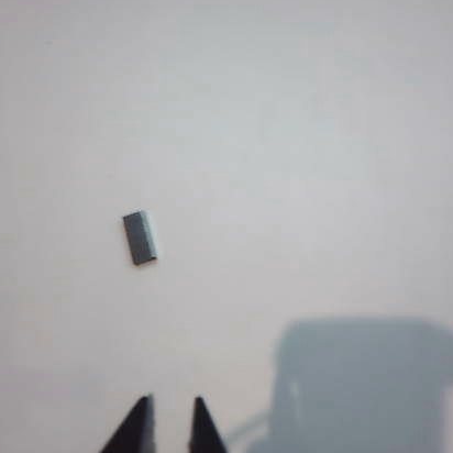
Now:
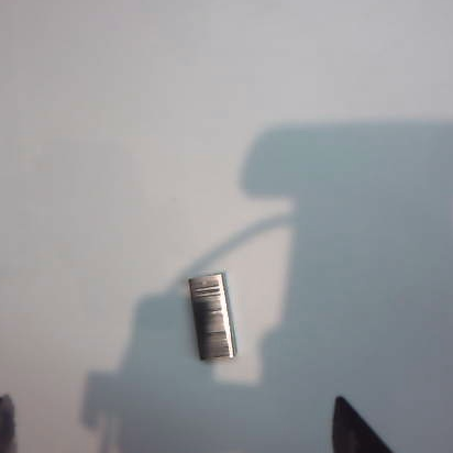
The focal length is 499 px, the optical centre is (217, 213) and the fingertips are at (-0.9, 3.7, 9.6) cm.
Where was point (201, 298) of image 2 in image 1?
[131, 226]
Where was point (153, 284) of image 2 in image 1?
[99, 224]
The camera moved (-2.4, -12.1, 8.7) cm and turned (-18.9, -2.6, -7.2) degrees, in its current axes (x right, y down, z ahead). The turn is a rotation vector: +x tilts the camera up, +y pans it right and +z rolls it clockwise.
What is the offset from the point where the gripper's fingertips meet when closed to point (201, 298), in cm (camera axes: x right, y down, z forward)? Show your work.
Same point in image 1: (131, 226)
Lens distortion: small
Without the rotation = (131, 226) rotated by (18.9, 2.6, 7.2) degrees = (160, 47)
Disparity in y = 47 - 298 = -251 px
Pixels from centre = 47 - 213 = -166 px
Depth = (focal length * move down - pixels from centre * move ahead) / disparity = (499 * (-12.1) - (-166) * 8.7) / (-251) = (-6037.9 - (-1444.2)) / (-251) = -4593.7 / (-251) = 18.3 cm
Right of the camera = (x - centre x) * depth / focal length = (201 - 217) * 18.3 / 499 = -0.6 cm
Down from the camera = (y - centre y) * depth / focal length = (298 - 213) * 18.3 / 499 = 3.1 cm
Offset = (right, down, depth) - fingertips = (-0.6, 3.1, 18.3) - (-0.9, 3.7, 9.6) = (0.3, -0.6, 8.7) cm
Between the fingers? no
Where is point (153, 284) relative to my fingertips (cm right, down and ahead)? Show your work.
Same point in image 1: (99, 224)
Lens distortion: small
Without the rotation = (99, 224) rotated by (18.9, 2.6, 7.2) degrees = (127, 41)
Disparity in y = 41 - 284 = -243 px
Pixels from centre = 41 - 213 = -172 px
Depth = (focal length * move down - pixels from centre * move ahead) / disparity = (499 * (-12.1) - (-172) * 8.7) / (-243) = (-6037.9 - (-1496.4)) / (-243) = -4541.5 / (-243) = 18.7 cm
Right of the camera = (x - centre x) * depth / focal length = (153 - 217) * 18.7 / 499 = -2.4 cm
Down from the camera = (y - centre y) * depth / focal length = (284 - 213) * 18.7 / 499 = 2.7 cm
Offset = (right, down, depth) - fingertips = (-2.4, 2.7, 18.7) - (-0.9, 3.7, 9.6) = (-1.5, -1.0, 9.1) cm
Between the fingers? no
